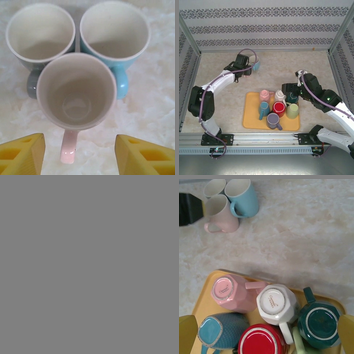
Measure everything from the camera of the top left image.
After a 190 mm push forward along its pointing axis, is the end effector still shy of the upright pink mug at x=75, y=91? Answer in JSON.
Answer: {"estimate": false}
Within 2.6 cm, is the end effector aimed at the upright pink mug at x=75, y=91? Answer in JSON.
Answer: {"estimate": false}
